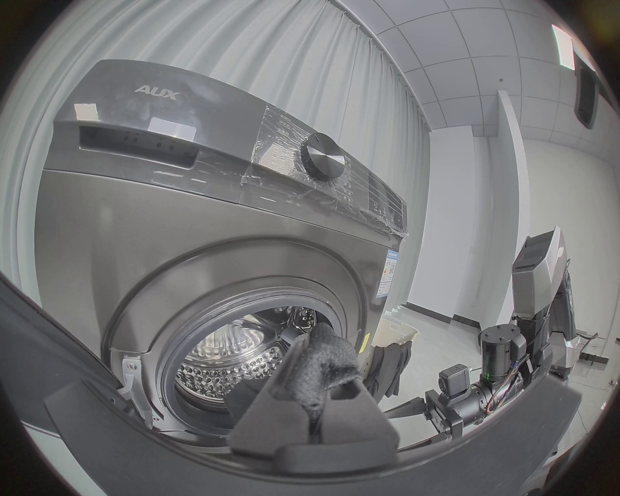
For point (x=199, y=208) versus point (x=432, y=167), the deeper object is point (x=432, y=167).
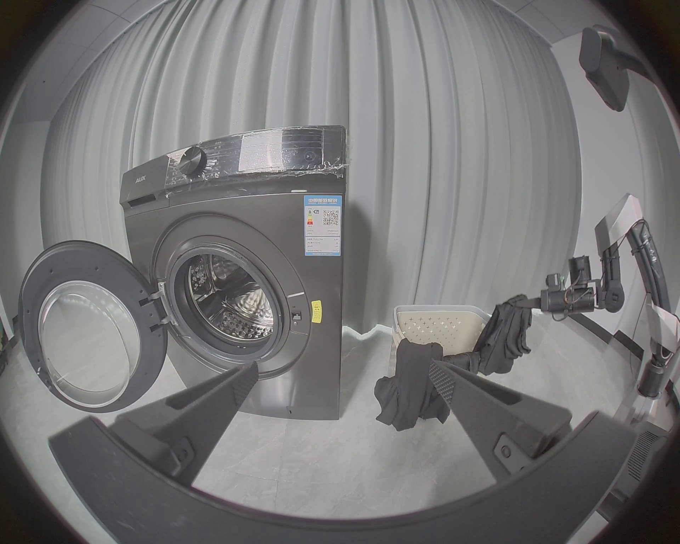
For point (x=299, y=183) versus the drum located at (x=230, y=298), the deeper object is the drum located at (x=230, y=298).
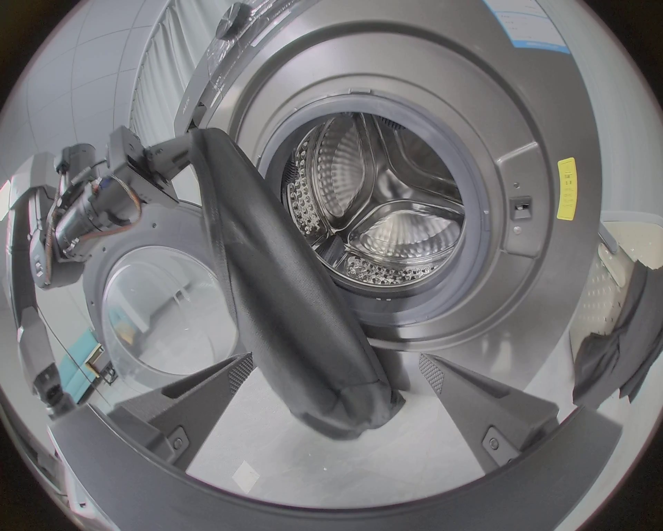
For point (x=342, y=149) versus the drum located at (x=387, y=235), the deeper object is the drum located at (x=387, y=235).
